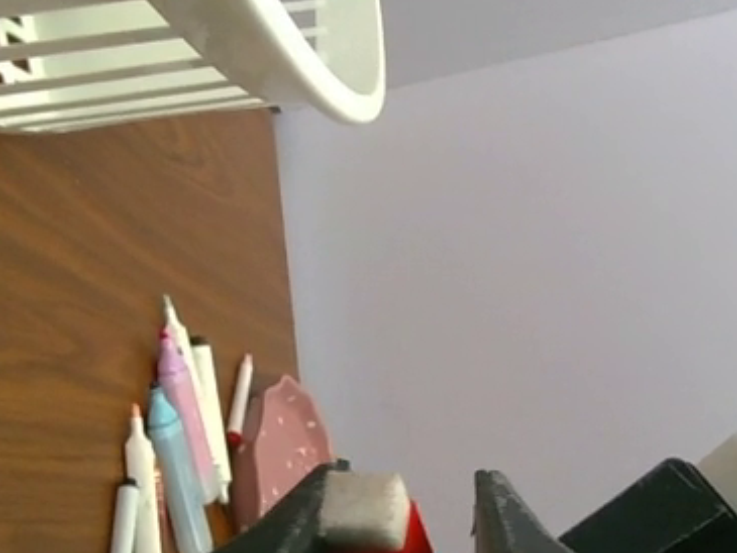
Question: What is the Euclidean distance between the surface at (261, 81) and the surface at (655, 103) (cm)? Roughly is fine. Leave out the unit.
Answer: 61

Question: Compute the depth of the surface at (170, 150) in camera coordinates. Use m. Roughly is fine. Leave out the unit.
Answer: 0.55

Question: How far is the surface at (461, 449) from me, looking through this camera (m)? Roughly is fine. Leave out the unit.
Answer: 0.72

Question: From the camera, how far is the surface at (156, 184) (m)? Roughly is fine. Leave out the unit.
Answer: 0.52

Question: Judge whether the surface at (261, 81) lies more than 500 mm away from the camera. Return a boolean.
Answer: false

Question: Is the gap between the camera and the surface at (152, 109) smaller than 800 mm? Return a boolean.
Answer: true

